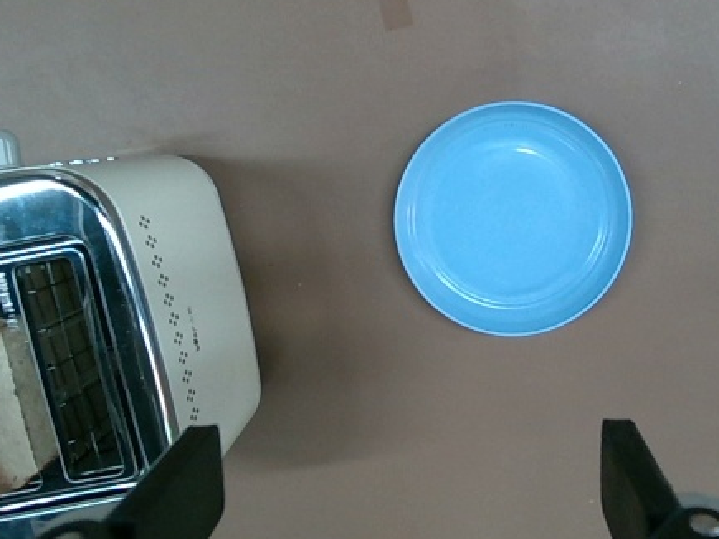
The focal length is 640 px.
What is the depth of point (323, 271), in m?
0.564
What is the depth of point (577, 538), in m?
0.591
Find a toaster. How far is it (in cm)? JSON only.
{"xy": [104, 257], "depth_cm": 37.6}
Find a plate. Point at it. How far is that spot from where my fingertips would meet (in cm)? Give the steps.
Where the fingertips would meet: at (416, 435), depth ~ 16.4 cm
Plate: at (511, 220), depth ~ 55.2 cm
Forward = object depth - fingertip depth = 55.2 - 16.4 = 38.8 cm
Right of the fingertips ~ 5.8 cm
Down from the fingertips ~ -3.9 cm
Distance = sqrt(forward**2 + right**2 + down**2) = sqrt(38.8**2 + 5.8**2 + (-3.9)**2) = 39.4 cm
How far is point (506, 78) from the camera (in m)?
0.547
